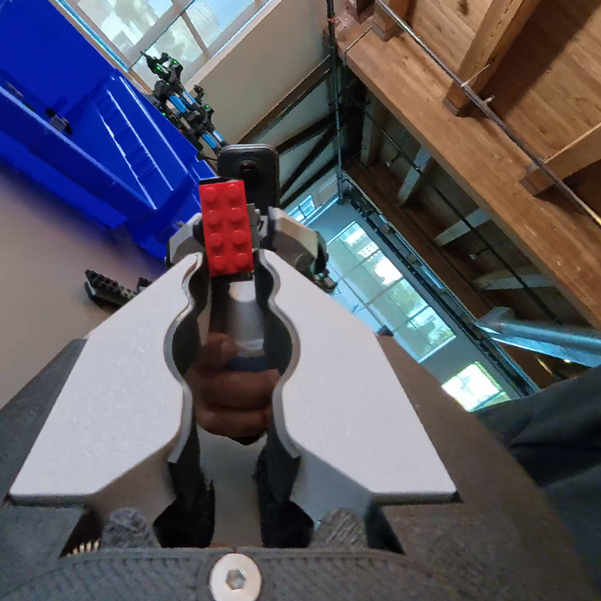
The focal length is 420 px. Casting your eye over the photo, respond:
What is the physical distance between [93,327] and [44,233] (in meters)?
0.095

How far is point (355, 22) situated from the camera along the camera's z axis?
16.746 feet

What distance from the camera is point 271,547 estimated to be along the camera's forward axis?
0.950ft

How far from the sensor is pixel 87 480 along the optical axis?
2.40 inches

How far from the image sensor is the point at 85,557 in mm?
49

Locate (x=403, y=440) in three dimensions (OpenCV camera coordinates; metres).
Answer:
(0.016, 0.024, 0.076)

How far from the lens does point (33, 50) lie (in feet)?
1.591

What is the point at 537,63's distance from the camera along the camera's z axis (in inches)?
156.71

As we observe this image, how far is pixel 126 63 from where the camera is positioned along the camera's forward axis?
351.4cm

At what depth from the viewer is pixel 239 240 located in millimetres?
138

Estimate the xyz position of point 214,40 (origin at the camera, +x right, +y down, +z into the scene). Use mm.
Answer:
(-919, -2621, 4145)

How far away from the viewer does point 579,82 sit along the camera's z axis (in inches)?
149.14

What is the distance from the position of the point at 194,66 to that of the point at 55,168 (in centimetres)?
463.5

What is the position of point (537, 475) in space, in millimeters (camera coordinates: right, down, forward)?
(164, 127, 339)
